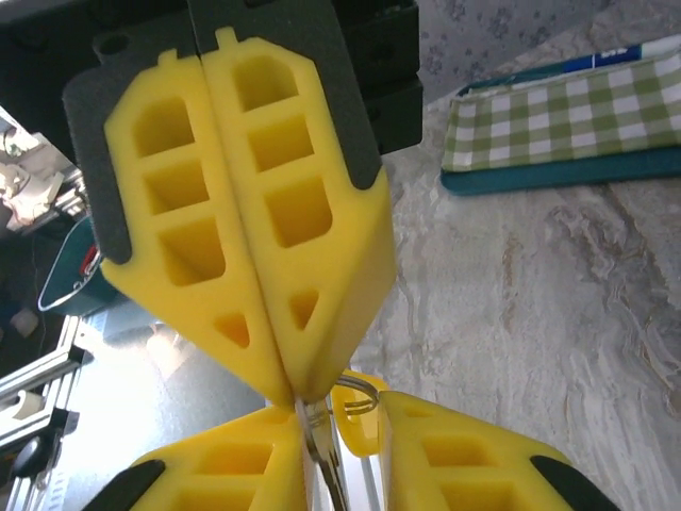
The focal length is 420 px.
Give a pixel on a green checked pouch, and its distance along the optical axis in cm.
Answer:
[564, 124], 52.2 cm

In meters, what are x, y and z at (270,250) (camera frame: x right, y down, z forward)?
(-0.012, -0.001, 0.068)

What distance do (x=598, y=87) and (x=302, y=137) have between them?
59.8 centimetres

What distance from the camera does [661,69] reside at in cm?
49.8

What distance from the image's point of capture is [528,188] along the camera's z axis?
50.3 cm

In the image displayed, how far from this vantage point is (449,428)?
71 mm

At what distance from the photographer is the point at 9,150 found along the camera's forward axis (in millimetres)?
1167

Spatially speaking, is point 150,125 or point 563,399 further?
point 563,399

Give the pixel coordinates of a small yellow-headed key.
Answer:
(358,425)

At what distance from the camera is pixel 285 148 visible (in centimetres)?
7.5

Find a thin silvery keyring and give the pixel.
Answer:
(359, 385)

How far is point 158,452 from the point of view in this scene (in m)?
0.07

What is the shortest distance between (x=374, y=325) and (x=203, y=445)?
438 mm

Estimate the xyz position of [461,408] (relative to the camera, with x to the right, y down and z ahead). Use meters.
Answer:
(0.116, 0.148, 0.402)

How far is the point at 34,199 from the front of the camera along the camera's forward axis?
3.816 feet

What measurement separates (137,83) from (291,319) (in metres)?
0.05

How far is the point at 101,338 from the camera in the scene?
29.15 inches

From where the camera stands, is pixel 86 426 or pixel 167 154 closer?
pixel 167 154

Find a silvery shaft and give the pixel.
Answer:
[322,461]

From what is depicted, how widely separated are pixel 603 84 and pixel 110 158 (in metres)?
0.62

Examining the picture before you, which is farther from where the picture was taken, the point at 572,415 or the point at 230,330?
the point at 572,415
